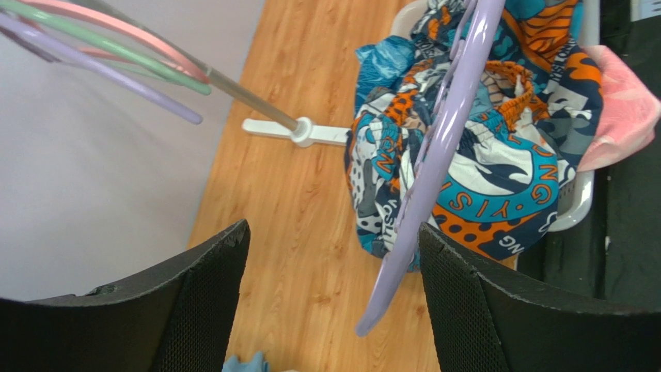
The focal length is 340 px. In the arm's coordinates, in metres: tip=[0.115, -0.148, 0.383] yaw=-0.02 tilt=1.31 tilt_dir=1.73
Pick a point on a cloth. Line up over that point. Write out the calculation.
Cloth: at (533, 119)
Spot straight below the gripper: (487, 293)
Gap right in the image: about 0.094 m
Gap up in the image: about 0.175 m
Image right, in the arm's axes = (cos(yaw), sin(yaw)) = (cos(-0.02), sin(-0.02)) = (1.000, -0.020)
Image up, in the arm's axes = (-sin(yaw), cos(yaw)) = (0.020, 1.000)
Move = gap right * image right + gap up * image up = 0.094 * (1.000, -0.020) + 0.175 * (0.020, 1.000) = (0.098, 0.173) m
New position = tip + move = (0.115, -0.148) + (0.098, 0.173) = (0.213, 0.025) m
Length of the move = sqrt(0.098^2 + 0.173^2) = 0.199 m
Already lined up (within 0.02 m)? 0.199 >= 0.02, so no
